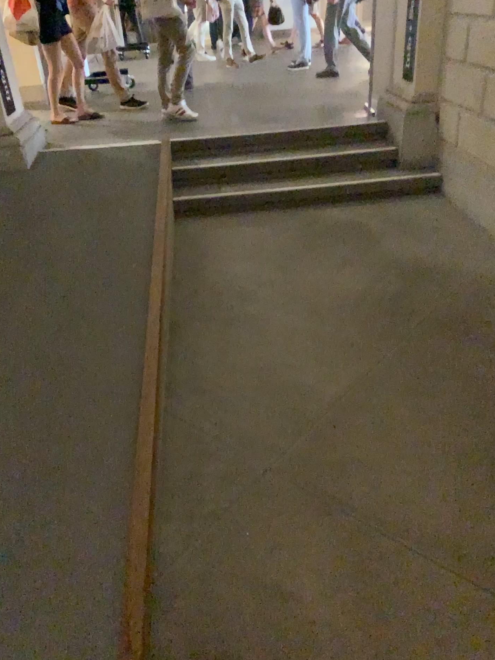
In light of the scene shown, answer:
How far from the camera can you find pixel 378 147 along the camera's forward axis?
179 inches

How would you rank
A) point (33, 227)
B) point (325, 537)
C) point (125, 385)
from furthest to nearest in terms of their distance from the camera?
point (33, 227)
point (125, 385)
point (325, 537)

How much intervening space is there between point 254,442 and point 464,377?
96 centimetres

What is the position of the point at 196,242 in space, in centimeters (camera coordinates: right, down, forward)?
(-35, -60, 382)

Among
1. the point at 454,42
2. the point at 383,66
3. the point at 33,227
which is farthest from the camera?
the point at 383,66

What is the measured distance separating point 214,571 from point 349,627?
41 centimetres

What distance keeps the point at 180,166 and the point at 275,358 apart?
8.26 ft

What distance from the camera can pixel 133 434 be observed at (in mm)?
1994

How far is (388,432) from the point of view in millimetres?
2120

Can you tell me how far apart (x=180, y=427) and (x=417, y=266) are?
184 cm

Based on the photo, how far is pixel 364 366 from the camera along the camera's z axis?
2496 millimetres

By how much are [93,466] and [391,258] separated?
88.9 inches

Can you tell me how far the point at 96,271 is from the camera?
2.96 metres

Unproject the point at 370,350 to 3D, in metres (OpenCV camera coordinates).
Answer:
(0.57, 0.10, 2.60)

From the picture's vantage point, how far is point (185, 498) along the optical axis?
190 cm

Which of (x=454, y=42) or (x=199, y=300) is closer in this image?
(x=199, y=300)

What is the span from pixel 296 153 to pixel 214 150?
68 centimetres

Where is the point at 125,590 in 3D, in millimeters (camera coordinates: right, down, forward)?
(-328, 698, 1506)

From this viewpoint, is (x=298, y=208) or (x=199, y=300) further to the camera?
(x=298, y=208)

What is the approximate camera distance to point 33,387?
225cm

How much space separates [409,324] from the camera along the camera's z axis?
2772 millimetres

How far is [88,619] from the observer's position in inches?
58.7

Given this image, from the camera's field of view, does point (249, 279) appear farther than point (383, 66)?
No
